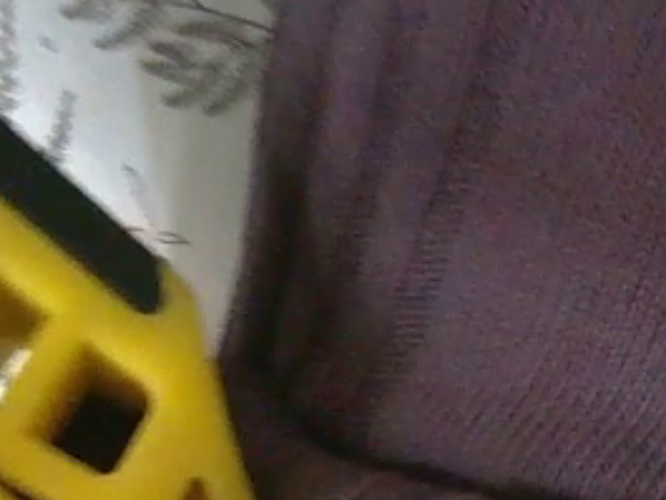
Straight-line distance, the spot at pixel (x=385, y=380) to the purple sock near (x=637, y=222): 3.7 centimeters.
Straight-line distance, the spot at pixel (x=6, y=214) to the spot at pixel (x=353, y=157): 4.4 centimeters.
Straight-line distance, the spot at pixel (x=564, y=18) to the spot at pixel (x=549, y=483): 5.2 centimeters.
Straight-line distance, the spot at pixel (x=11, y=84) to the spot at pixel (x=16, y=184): 9.7 centimeters.
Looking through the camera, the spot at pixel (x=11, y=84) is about 18.9 centimeters away.
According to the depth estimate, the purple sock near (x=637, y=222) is 10.2 centimeters from the camera.
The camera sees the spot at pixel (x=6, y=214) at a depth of 9.8 centimeters.
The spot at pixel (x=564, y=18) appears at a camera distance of 10.8 centimeters.
